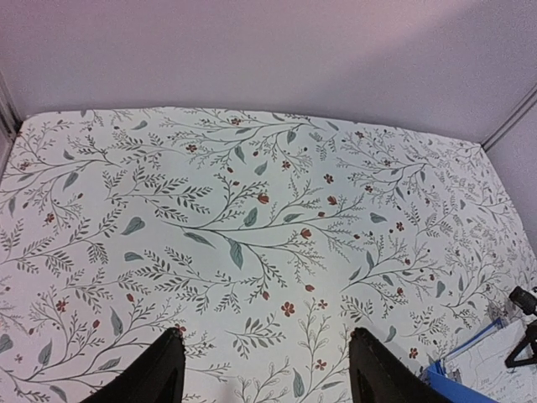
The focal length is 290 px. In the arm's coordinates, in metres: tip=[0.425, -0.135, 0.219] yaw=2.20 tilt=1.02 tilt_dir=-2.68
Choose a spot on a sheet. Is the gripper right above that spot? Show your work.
Sheet: at (263, 232)
Going straight down, the gripper lands at: (213, 353)
Gap right in the image ≈ 0.054 m
Gap up in the image ≈ 0.151 m
Image right, in the arm's axes = (cos(yaw), sin(yaw)) = (cos(2.20), sin(2.20)) = (-0.589, 0.808)
Image up, in the arm's axes = (-sin(yaw), cos(yaw)) = (-0.808, -0.589)
Move = gap right × image right + gap up × image up = 0.054 × (-0.589, 0.808) + 0.151 × (-0.808, -0.589) = (-0.154, -0.045) m
Goal = tip + move = (0.425, -0.135) + (-0.154, -0.045) = (0.271, -0.180) m
Distance to move = √((-0.154)² + (-0.045)²) = 0.160 m
Lined up (within 0.02 m)? 0.160 ≥ 0.02, so no
